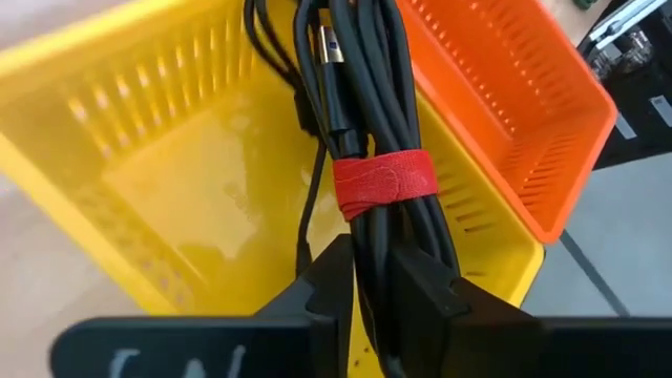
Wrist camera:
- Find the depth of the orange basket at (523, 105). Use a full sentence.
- The orange basket at (523, 105) appears at a camera distance of 21.5cm.
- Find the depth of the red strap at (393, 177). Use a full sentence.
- The red strap at (393, 177) appears at a camera distance of 9.1cm.
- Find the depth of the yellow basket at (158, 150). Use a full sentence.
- The yellow basket at (158, 150) appears at a camera distance of 14.4cm.
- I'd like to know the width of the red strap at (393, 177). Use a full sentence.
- For the red strap at (393, 177), the width is 1.3cm.
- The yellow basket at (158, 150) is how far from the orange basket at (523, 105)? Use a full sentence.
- From the orange basket at (523, 105) to the yellow basket at (158, 150) it is 21.1cm.
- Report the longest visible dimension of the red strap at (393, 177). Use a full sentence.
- The maximum extent of the red strap at (393, 177) is roughly 2.8cm.
